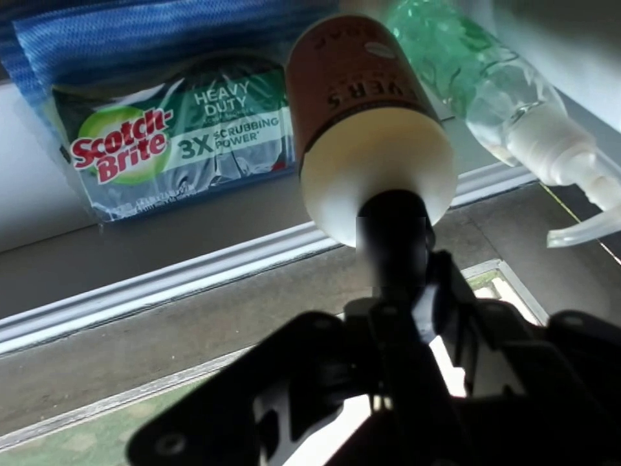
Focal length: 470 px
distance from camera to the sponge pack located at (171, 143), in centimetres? Depth: 27.7 centimetres.
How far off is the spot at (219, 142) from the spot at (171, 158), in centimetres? 3.0 centimetres
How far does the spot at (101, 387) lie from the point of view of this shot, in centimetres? I'd say 36.3 centimetres.
